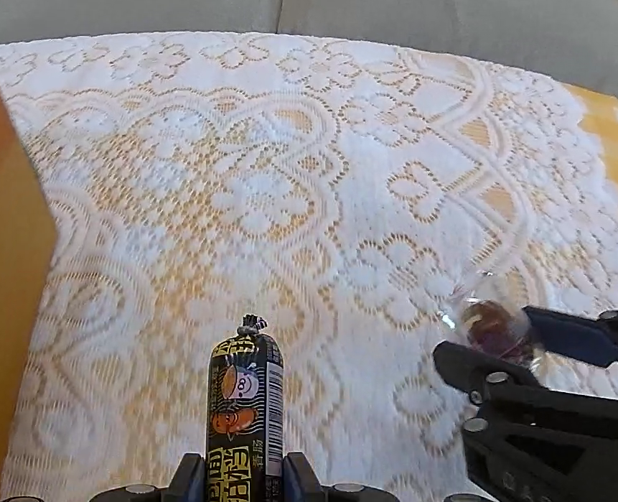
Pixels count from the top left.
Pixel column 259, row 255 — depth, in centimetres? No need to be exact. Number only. 29
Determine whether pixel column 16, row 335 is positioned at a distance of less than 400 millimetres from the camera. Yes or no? Yes
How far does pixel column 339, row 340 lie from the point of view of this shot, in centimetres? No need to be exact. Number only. 26
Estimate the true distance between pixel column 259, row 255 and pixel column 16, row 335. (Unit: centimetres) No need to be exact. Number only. 13
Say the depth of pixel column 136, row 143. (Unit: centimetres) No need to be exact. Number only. 34
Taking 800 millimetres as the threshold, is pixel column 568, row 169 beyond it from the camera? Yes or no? No
